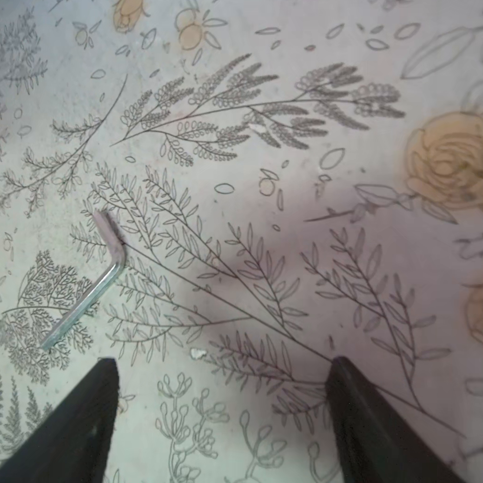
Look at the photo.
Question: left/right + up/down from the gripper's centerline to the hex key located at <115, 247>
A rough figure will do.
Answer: Left 5 centimeters, then up 1 centimeter.

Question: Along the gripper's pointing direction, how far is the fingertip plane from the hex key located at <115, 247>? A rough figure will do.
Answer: 5 centimeters.

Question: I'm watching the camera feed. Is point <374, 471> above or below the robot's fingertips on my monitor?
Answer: Point <374, 471> appears below the robot's fingertips in the image.

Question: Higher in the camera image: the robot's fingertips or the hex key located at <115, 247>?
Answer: In the camera image, the hex key located at <115, 247> appears higher than the robot's fingertips.

